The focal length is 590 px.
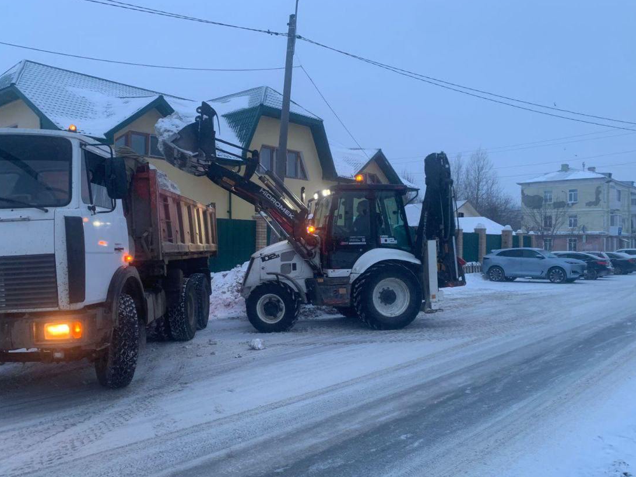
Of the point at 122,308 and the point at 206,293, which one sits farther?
the point at 206,293

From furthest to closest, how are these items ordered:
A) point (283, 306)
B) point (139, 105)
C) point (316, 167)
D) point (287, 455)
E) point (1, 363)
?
point (316, 167) > point (139, 105) > point (283, 306) > point (1, 363) > point (287, 455)

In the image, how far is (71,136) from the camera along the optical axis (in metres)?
6.12

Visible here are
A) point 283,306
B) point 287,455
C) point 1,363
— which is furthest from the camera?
point 283,306

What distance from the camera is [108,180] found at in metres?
6.29

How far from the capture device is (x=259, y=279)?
11.4 meters

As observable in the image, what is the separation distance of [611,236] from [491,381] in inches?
2404

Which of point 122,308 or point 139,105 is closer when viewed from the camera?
point 122,308

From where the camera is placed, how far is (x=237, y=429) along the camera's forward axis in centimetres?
557

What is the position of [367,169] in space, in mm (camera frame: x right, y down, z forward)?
(2564, -3591, 30691)

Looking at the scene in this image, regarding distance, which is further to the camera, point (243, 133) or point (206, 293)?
point (243, 133)

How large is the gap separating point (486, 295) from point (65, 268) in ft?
51.3

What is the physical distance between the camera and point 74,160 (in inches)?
237

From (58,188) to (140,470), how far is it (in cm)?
291

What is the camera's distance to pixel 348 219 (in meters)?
11.5

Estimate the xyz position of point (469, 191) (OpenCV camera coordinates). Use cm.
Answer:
(1776, -552, 6959)

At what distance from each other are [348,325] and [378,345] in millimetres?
2282

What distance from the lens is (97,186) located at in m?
6.40

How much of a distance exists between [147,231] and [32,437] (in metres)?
3.25

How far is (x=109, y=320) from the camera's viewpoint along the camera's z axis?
6065mm

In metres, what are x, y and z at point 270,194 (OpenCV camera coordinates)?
(-0.95, -0.87, 11.64)

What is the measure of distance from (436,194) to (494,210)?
2423 inches

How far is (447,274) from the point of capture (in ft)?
39.1
